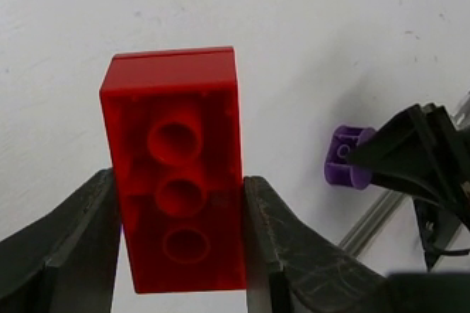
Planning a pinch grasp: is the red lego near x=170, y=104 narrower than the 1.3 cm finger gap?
no
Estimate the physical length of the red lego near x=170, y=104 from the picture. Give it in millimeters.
It measures roughly 66 mm.
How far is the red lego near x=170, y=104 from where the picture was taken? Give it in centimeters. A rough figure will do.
Approximately 13 cm.
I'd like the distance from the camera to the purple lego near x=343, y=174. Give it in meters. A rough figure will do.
0.54 m from the camera.
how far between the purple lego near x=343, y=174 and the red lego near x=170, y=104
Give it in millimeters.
Just about 443 mm.
